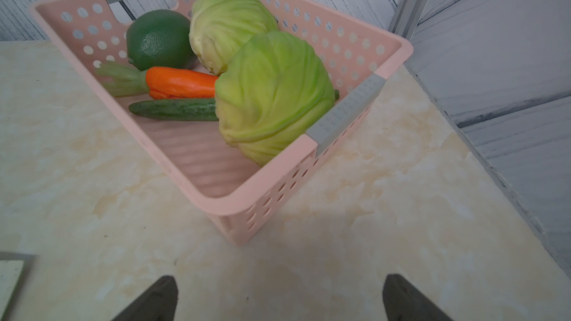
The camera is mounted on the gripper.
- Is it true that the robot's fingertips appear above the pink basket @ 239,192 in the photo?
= no
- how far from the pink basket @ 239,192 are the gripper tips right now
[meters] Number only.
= 0.038
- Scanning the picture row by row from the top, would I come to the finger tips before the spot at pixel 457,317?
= yes
